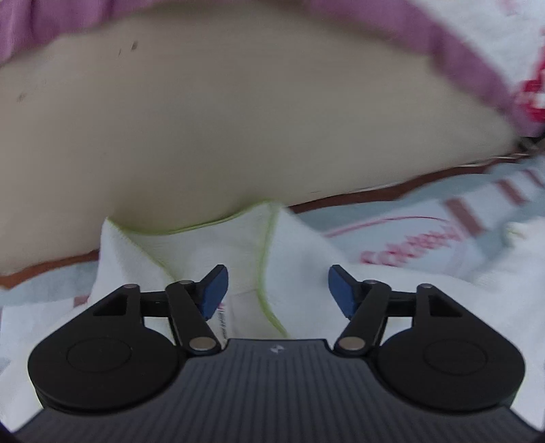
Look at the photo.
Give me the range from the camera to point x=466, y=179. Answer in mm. ~293 millimetres
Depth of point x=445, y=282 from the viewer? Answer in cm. ~16.8 centimetres
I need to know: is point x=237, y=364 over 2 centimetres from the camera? yep
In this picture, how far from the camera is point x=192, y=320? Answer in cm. ~7.4 centimetres
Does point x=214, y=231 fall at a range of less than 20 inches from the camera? yep
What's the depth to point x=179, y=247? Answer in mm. ~198 millimetres
